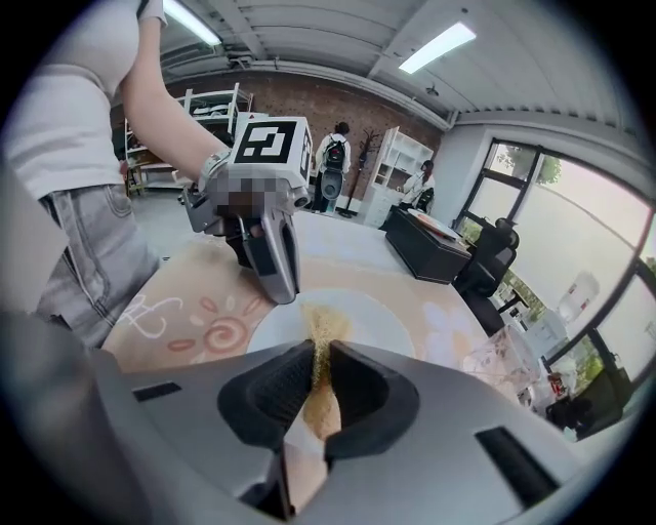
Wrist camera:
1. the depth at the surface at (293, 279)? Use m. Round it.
0.18 m
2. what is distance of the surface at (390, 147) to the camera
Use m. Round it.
2.26 m
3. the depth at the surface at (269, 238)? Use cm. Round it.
14 cm
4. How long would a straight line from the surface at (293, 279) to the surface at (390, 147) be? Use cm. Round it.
322 cm
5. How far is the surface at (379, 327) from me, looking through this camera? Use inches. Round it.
8 in
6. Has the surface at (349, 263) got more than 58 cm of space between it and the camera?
no
